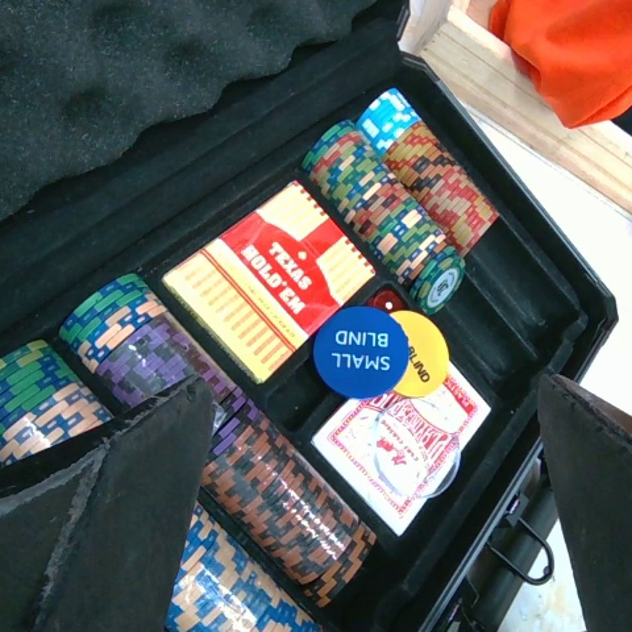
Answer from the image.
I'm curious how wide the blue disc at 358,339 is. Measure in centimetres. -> 4.8 centimetres
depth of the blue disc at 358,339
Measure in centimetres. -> 28.9 centimetres
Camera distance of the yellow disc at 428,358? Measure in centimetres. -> 30.7 centimetres
